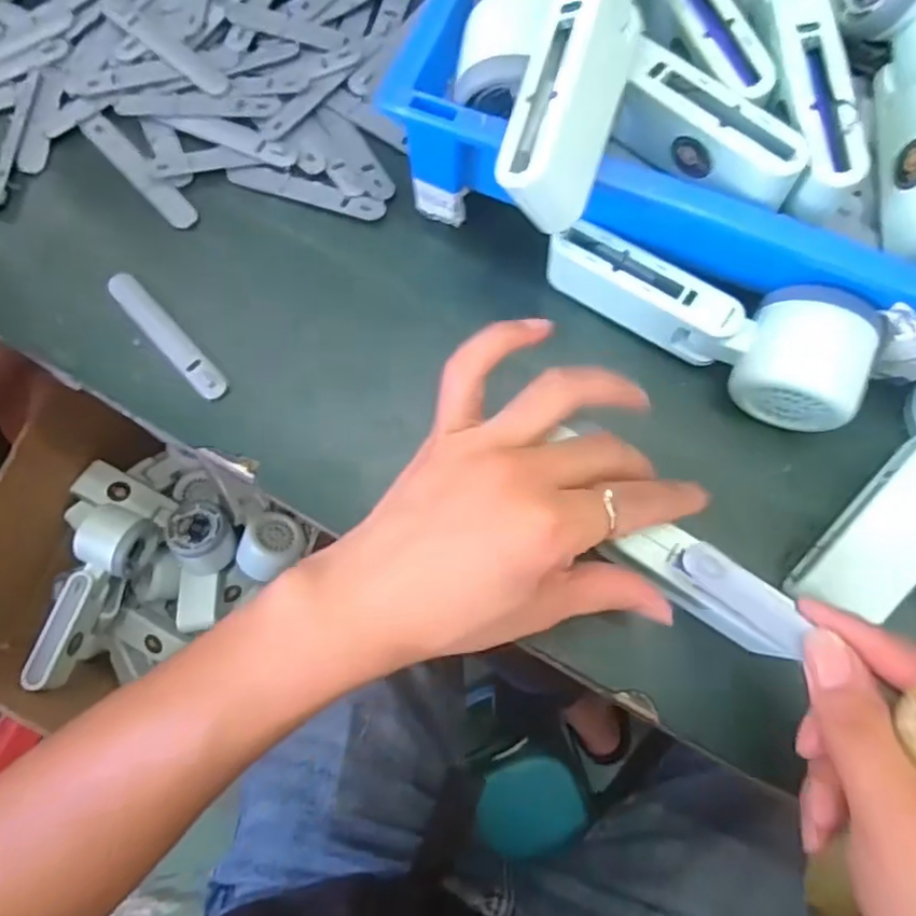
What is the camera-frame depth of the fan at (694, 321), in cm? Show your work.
Edge pixels: (547, 277), (874, 366)
True size across the view ≈ 17.4 cm
Size in the image = √((874 - 547)² + (366 - 277)²) = 339 px
Focal length ≈ 680 px
Depth = focal length · true size / size in the image = 680 · 17.4 / 339 = 34.9 cm
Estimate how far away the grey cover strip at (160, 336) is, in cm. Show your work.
Edge pixels: (113, 275), (223, 396)
True size across the view ≈ 9.1 cm
Size in the image = √((223 - 113)² + (396 - 275)²) = 164 px
Depth = focal length · true size / size in the image = 680 · 9.1 / 164 = 37.7 cm
